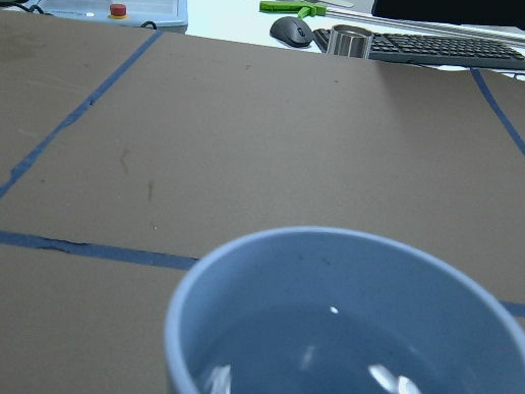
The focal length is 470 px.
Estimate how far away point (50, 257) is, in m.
0.260
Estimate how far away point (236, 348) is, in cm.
19.1
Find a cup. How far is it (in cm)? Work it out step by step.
Location: (348, 40)
Endpoints: (330, 38), (370, 44)
Apparent span = sqrt((370 - 330)^2 + (44 - 38)^2) = 40 px
Physical span ≈ 5.4 cm
Depth = focal length * physical span / apparent span = 470 * 5.4 / 40 = 63.5 cm
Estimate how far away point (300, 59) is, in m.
0.576
